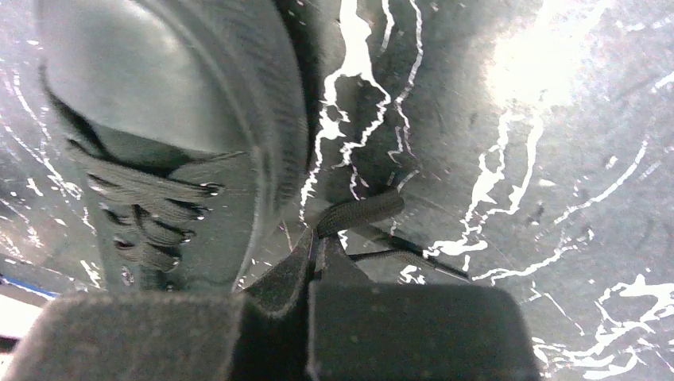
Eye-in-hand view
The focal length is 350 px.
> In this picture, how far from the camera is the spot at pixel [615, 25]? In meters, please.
~0.092 m.
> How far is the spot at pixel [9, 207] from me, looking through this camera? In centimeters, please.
~26.1 cm.
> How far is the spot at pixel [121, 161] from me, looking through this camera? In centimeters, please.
~10.9 cm.
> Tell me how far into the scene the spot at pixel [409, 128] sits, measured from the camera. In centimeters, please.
~12.8 cm.
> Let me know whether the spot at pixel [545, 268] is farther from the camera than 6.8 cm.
Yes.
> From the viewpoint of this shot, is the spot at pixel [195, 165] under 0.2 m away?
Yes.
